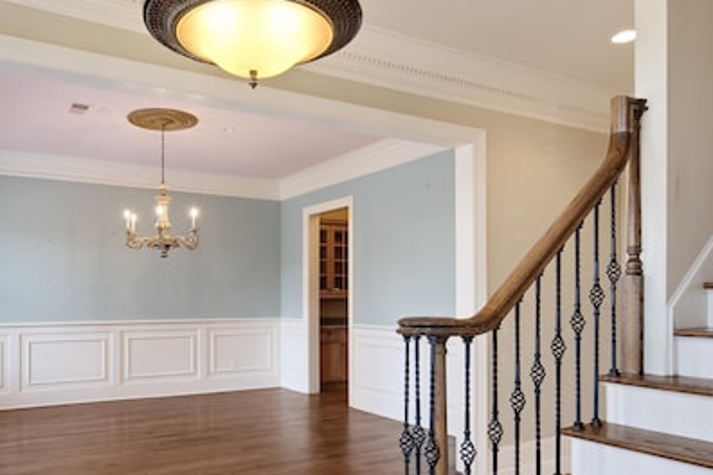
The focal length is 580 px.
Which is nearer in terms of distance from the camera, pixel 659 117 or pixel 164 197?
pixel 659 117

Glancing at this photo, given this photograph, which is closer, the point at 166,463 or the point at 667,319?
the point at 667,319

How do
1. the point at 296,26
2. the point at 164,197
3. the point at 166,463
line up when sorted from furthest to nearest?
the point at 164,197
the point at 166,463
the point at 296,26

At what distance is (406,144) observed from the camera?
566cm

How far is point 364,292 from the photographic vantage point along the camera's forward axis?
245 inches

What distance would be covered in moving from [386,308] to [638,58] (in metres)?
3.73

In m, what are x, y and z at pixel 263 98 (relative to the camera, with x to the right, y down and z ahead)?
(-0.51, -0.75, 3.18)

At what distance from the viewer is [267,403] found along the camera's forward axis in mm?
6259

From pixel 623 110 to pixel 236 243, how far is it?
18.2 ft

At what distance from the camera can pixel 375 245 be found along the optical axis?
19.9 ft

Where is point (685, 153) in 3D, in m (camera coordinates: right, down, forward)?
(1.27, -0.32, 2.47)

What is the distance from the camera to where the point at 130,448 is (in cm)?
425

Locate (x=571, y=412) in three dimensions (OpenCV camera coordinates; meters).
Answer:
(1.61, 1.34, 4.48)

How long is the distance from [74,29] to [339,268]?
18.9ft

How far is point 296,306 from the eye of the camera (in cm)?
732

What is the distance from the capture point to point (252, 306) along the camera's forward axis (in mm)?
7386

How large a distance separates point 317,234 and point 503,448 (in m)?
3.90

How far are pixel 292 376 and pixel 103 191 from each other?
3.22 meters

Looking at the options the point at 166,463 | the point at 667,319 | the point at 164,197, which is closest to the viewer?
the point at 667,319

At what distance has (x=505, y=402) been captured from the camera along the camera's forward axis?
4.12 m

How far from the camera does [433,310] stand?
5.28 m

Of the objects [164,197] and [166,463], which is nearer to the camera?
[166,463]

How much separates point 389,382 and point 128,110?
3487 mm
